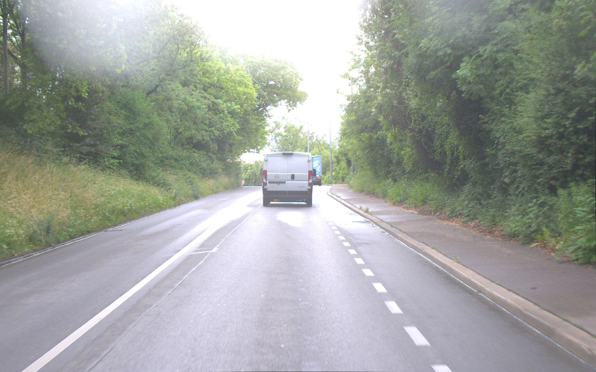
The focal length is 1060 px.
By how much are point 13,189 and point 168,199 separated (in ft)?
66.3

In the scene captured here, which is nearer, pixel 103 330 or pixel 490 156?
pixel 103 330

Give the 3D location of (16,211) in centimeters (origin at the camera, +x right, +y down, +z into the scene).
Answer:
(-589, 62, 2240)

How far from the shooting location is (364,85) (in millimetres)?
48983

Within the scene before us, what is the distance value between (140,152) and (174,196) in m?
2.53

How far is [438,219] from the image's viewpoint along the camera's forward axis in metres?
28.9

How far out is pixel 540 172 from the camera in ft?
64.4

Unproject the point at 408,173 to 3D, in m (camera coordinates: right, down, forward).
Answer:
(5.02, -0.41, 47.63)

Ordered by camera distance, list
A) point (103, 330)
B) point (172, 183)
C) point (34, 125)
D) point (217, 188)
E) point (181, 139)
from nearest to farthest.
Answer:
1. point (103, 330)
2. point (34, 125)
3. point (172, 183)
4. point (181, 139)
5. point (217, 188)

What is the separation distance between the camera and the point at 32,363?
28.2ft

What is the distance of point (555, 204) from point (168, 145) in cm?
3791

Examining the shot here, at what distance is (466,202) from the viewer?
28.9 m

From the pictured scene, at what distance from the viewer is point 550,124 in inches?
709

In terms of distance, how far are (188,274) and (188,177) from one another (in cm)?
4615

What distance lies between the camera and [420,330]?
10378 mm

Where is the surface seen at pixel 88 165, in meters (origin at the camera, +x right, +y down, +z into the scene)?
(-8.59, -0.71, 43.93)

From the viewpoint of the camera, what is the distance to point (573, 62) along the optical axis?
1792 centimetres

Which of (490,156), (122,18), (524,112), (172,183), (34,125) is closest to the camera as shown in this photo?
(524,112)

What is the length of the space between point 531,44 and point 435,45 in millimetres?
2126

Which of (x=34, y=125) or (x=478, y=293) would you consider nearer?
(x=478, y=293)

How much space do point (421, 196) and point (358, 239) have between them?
13687 millimetres

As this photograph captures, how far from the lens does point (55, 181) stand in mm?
30316
